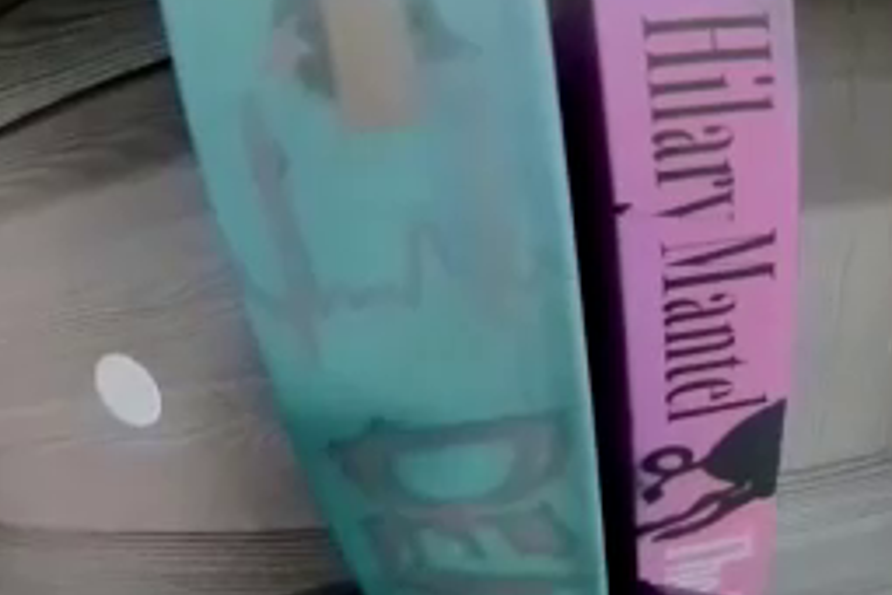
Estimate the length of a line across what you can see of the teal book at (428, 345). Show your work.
True size ≈ 3.9 cm
Edges: (271, 371), (582, 320)
Size in the image = √((582 - 271)² + (371 - 320)²) = 315 px
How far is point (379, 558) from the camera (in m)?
0.074
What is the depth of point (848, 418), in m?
0.281
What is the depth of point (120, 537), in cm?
31.9
